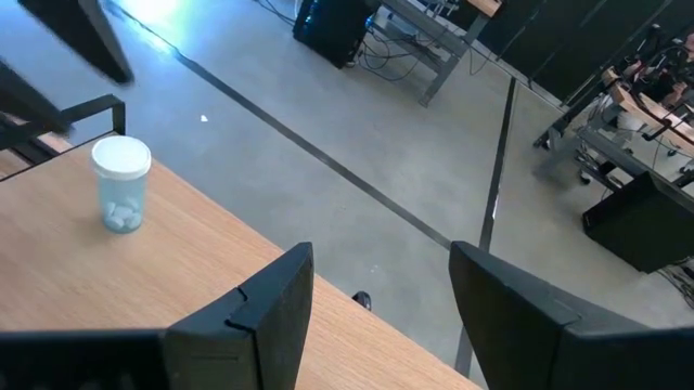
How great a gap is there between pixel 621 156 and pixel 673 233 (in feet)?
2.070

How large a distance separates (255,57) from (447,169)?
1.468 metres

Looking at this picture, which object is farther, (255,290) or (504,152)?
(504,152)

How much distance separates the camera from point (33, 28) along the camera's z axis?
5.258 ft

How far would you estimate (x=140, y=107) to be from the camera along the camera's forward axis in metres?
1.588

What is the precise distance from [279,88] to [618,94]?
2.505 metres

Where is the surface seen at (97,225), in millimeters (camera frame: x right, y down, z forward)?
(-159, 19, 214)

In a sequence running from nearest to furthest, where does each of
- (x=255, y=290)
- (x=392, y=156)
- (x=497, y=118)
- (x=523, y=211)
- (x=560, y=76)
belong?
(x=255, y=290), (x=392, y=156), (x=523, y=211), (x=497, y=118), (x=560, y=76)

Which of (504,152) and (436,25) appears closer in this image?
(436,25)

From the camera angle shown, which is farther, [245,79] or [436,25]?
[436,25]

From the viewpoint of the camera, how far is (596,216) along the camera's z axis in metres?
2.717

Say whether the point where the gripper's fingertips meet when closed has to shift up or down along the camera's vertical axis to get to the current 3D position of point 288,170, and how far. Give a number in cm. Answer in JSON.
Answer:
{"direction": "up", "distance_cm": 14.2}

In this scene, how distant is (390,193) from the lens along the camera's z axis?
6.532 feet

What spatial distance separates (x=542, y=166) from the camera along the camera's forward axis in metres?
3.045

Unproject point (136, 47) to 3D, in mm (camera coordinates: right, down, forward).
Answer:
(-1147, -778, 1824)

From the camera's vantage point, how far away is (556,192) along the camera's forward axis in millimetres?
2971

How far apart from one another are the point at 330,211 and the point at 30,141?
1363 millimetres

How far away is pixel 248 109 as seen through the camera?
1908 millimetres

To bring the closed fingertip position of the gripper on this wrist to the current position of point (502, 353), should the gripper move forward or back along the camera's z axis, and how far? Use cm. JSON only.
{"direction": "back", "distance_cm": 3.3}

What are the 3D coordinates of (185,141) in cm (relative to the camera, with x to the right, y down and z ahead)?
(-76.3, -24.5, 158.3)

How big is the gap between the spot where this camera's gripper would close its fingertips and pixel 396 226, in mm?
1749

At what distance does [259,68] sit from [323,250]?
1.306 m

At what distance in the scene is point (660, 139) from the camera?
2811 millimetres

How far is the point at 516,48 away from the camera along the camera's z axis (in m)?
4.161

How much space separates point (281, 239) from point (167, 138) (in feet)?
2.257

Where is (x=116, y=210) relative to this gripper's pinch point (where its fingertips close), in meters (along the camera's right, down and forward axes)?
(-0.150, -0.010, 0.095)

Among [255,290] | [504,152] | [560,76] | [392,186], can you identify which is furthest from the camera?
[560,76]
